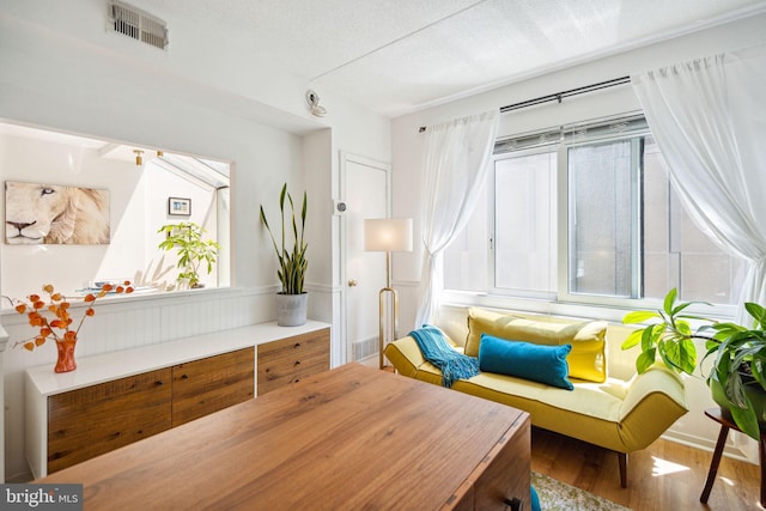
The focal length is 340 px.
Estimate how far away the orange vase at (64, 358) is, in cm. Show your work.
Opposite edges: (65, 338), (65, 373)
Actual size ~ 18.2 cm
Apparent size = 373 - 338 = 35 px
Depth = focal length * actual size / apparent size = 340 * 18.2 / 35 = 176.8 cm
